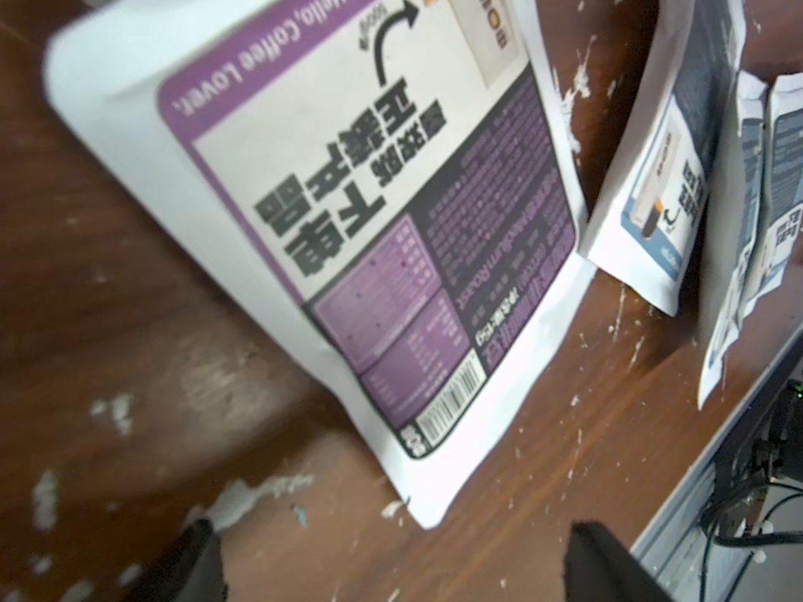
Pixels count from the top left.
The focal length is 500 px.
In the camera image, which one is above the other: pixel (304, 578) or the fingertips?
the fingertips
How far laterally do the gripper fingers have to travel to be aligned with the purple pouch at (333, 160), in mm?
10 millimeters to the left
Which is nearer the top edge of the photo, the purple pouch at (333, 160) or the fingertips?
the purple pouch at (333, 160)
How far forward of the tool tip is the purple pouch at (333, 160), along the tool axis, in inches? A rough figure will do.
1 inch
